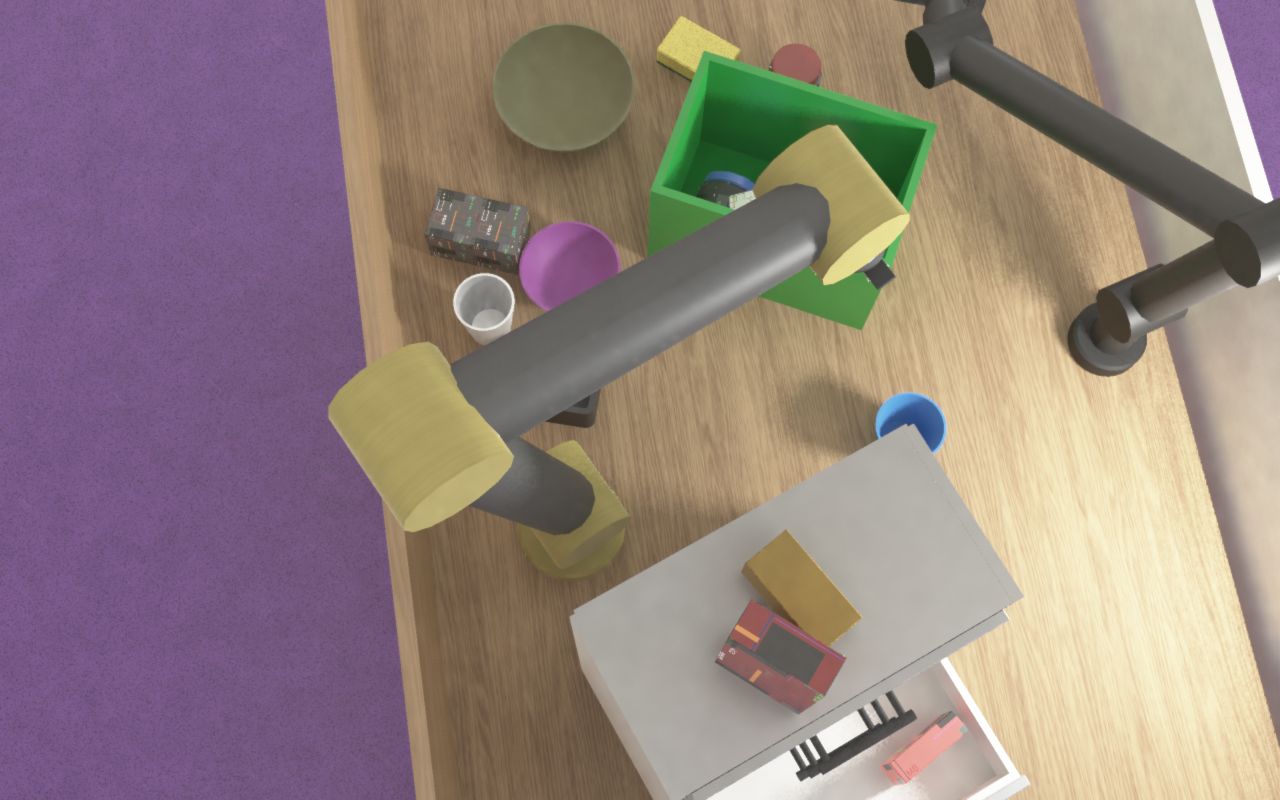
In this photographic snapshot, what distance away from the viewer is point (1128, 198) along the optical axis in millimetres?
2077

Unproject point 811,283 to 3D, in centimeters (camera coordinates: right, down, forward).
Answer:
(21.6, -14.7, 186.0)

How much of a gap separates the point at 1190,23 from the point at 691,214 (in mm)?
658

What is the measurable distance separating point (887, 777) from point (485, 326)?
76.1 cm

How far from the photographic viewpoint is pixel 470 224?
75.16 inches

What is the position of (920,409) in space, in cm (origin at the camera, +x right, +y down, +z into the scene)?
(35.5, 1.2, 186.9)

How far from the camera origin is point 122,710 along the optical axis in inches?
105.26

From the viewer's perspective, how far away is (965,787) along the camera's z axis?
1.68 metres

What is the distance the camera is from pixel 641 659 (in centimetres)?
136.6

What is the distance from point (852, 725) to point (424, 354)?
2.618ft

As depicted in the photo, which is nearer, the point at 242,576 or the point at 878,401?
the point at 878,401

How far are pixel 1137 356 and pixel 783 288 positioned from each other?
466 millimetres

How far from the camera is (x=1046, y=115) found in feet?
5.40

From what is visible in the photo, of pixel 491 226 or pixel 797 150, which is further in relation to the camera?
pixel 491 226

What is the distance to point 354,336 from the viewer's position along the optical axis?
2880 mm

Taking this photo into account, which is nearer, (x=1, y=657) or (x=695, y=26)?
(x=695, y=26)

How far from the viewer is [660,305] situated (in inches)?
49.38
